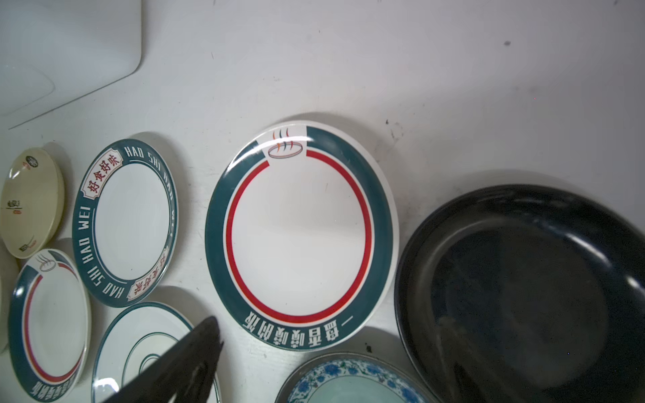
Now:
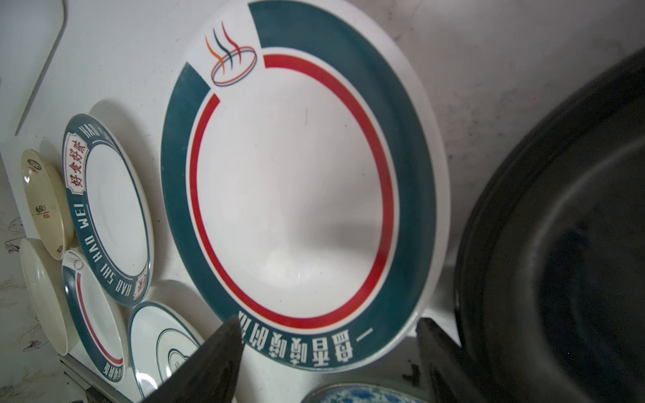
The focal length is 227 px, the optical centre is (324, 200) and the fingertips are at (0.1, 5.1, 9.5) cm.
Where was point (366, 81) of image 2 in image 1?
[363, 179]
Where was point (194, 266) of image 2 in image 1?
[217, 276]
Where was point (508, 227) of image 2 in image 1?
[418, 257]
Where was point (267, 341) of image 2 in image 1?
[272, 333]
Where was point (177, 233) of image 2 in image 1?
[208, 248]
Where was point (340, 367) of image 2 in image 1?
[328, 344]
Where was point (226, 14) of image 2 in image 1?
[291, 125]
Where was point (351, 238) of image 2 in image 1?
[343, 262]
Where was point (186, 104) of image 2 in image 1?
[245, 162]
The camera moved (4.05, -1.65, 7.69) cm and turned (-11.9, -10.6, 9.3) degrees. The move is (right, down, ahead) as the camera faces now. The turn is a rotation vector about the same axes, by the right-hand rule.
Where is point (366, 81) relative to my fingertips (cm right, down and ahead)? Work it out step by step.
Same point in image 1: (363, 179)
Lens distortion: small
Corrected for the turn = (363, 179) rotated by (11.9, 10.6, -9.3) degrees = (403, 117)
Shift in x = 403 - 366 = 37 px
Pixels from centre = 403 - 324 = 79 px
Depth = (focal length × move right - pixels from centre × move ahead) / shift = (227 × 4.05 - 79 × 7.69) / 37 = (919.35 - 607.51) / 37 = 311.84 / 37 = 8.4 cm
Right of the camera ≈ 1.6 cm
Down from the camera ≈ -4.1 cm
Offset = (right, down, depth) - fingertips = (1.6, -4.1, 8.4) - (0.1, 5.1, 9.5) = (1.5, -9.2, -1.1) cm
Would closing now pinch that exact spot? no
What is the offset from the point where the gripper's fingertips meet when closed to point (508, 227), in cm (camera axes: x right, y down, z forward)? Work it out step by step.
Same point in image 1: (418, 257)
Lens distortion: small, but non-square pixels can throw off triangulation
Depth ≈ 7.8 cm
Right of the camera = (x - centre x) × depth / focal length = (508 - 324) × 7.8 / 227 = 6.3 cm
Down from the camera = (y - centre y) × depth / focal length = (227 - 200) × 7.8 / 227 = 0.9 cm
Offset = (right, down, depth) - fingertips = (6.3, 0.9, 7.8) - (0.1, 5.1, 9.5) = (6.2, -4.2, -1.7) cm
Would closing now pinch that exact spot? no
